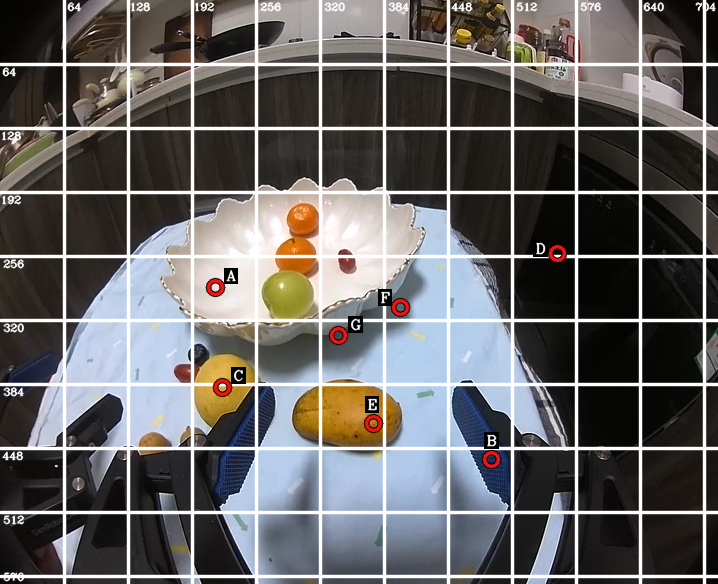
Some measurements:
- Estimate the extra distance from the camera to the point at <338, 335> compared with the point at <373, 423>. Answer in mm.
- 92 mm
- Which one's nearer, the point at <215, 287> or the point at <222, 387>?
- the point at <222, 387>
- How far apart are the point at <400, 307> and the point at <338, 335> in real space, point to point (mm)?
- 70 mm
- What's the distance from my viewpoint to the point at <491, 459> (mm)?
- 72 mm
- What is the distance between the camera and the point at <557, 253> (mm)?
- 535 mm
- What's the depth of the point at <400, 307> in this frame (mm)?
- 278 mm
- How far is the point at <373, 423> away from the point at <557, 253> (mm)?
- 627 mm
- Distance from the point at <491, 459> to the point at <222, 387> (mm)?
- 159 mm
